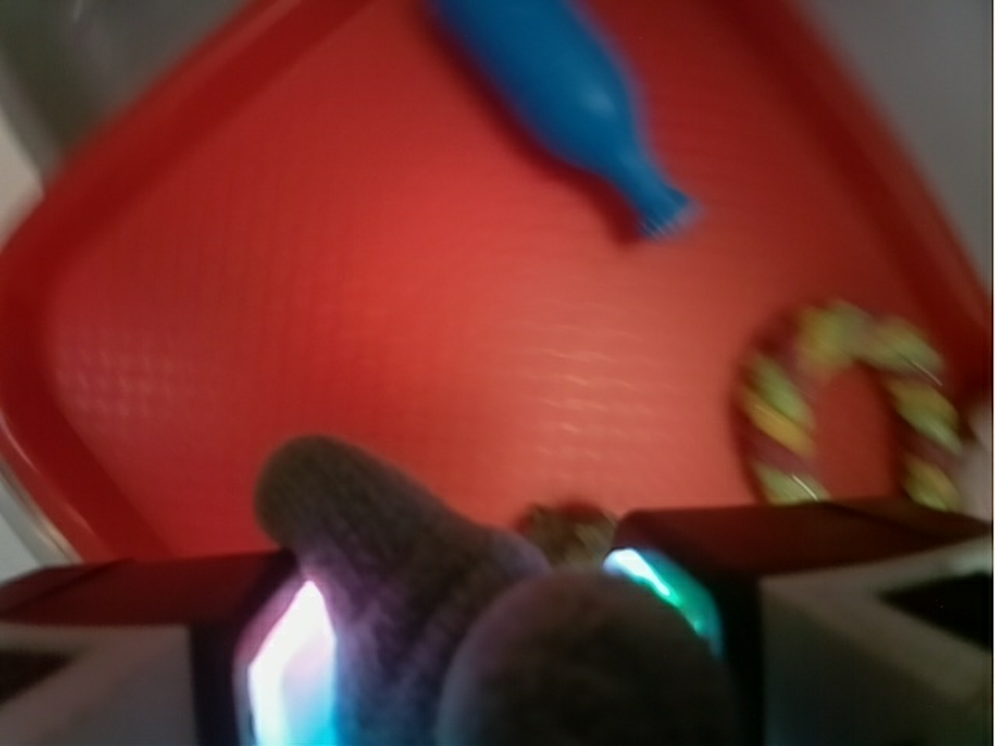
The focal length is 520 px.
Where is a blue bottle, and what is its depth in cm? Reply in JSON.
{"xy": [540, 53], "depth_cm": 14.1}
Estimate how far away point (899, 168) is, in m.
0.147
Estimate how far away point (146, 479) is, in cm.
16.1
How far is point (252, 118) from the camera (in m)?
0.149
